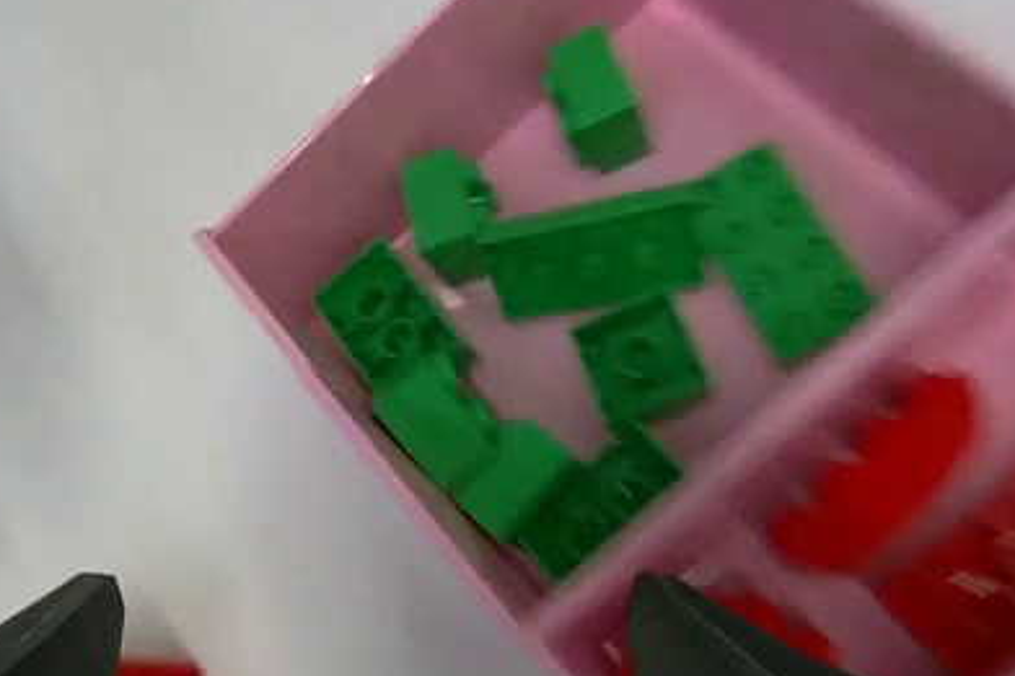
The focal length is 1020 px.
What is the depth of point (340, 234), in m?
0.329
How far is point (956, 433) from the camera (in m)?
0.245
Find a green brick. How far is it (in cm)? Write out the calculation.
Location: (801, 286)
Edges: (733, 284), (822, 225)
Apparent size = √((822 − 733)² + (284 − 225)²) = 107 px
Physical size ≈ 3.0 cm
Distance from the camera = focal length × physical size ÷ apparent size = 1020 × 3.0 ÷ 107 = 28.6 cm
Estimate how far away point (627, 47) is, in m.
0.334
